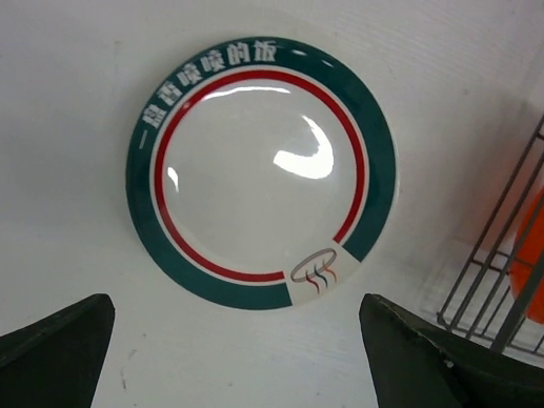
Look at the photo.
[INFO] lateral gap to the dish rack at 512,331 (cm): 17.6 right
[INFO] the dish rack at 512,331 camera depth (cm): 26.3
